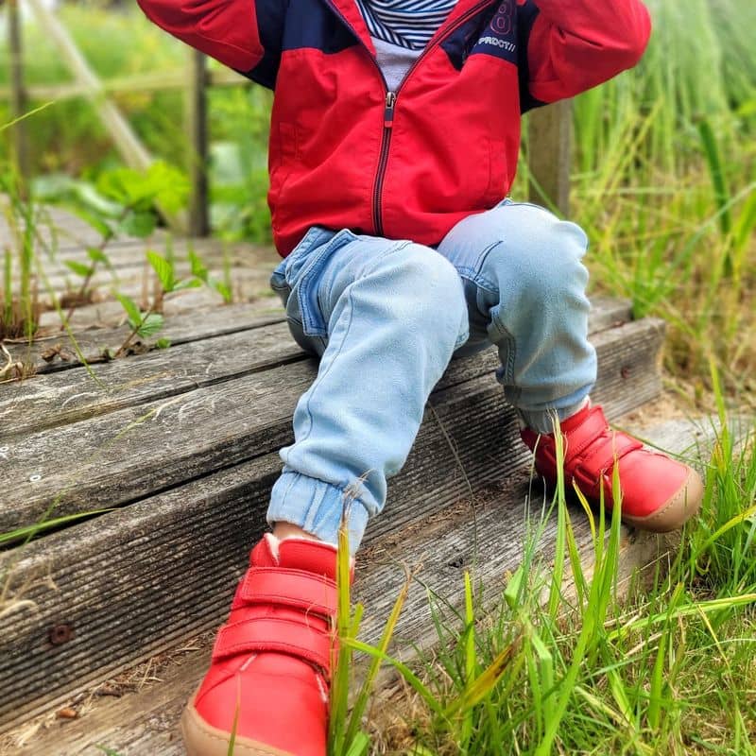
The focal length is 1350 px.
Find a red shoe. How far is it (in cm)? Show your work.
Position in the image: (638, 472)
Opposite edges: (526, 428), (696, 511)
Size in pixels = √((696 − 526)² + (511 − 428)²) = 189 px
Real size ≈ 16.5 cm
Depth = focal length × real size ÷ size in pixels = 1350 × 16.5 ÷ 189 = 117.9 cm
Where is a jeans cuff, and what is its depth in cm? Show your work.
Position in the image: (316, 507)
Opposite edges: (272, 489), (365, 527)
Size in pixels = √((365 − 272)² + (527 − 489)²) = 100 px
Real size ≈ 7.5 cm
Depth = focal length × real size ÷ size in pixels = 1350 × 7.5 ÷ 100 = 101.2 cm
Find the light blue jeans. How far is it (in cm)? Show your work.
Position in the image: (415, 342)
Opposite edges: (267, 512), (579, 229)
Size in pixels = √((579 − 267)² + (512 − 229)²) = 421 px
Real size ≈ 34.2 cm
Depth = focal length × real size ÷ size in pixels = 1350 × 34.2 ÷ 421 = 109.7 cm
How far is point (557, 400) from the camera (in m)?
1.197
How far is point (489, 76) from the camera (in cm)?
119.0
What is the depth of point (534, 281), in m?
1.114
